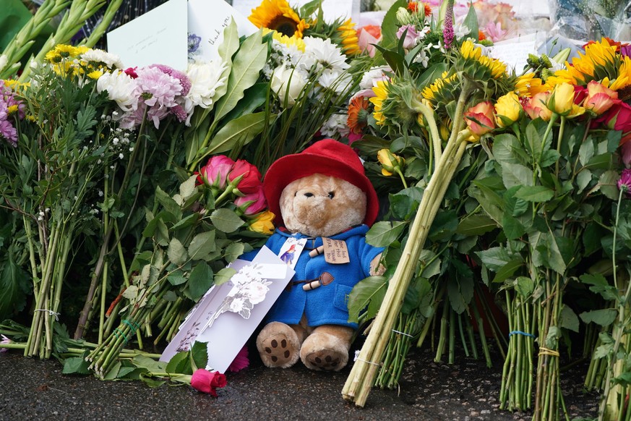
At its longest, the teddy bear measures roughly 0.3 metres.
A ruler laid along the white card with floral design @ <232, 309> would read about 0.2 metres.
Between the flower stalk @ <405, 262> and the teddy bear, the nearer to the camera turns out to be the flower stalk.
